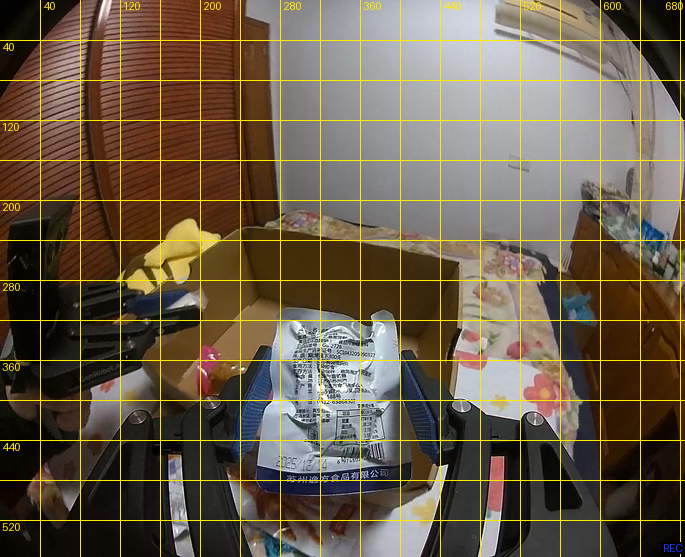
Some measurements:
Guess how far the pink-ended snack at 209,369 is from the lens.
Seen from the camera, the pink-ended snack at 209,369 lies at a depth of 263 mm.
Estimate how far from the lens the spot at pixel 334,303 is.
The estimated depth of the spot at pixel 334,303 from the camera is 365 mm.
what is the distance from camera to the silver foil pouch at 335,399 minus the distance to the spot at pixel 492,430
Along the optical axis, the silver foil pouch at 335,399 is offset behind the spot at pixel 492,430 by 35 mm.
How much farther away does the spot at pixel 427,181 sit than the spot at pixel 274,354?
The extra depth of the spot at pixel 427,181 over the spot at pixel 274,354 is 1614 mm.
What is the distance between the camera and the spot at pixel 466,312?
Seen from the camera, the spot at pixel 466,312 lies at a depth of 793 mm.
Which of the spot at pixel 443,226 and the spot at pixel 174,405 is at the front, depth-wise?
Depth-wise, of the spot at pixel 443,226 and the spot at pixel 174,405, the nearer is the spot at pixel 174,405.
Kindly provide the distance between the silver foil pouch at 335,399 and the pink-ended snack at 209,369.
Going straight from the silver foil pouch at 335,399 to the pink-ended snack at 209,369 covers 223 mm.
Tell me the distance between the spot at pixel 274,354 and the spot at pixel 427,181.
Going straight from the spot at pixel 274,354 to the spot at pixel 427,181 covers 1920 mm.
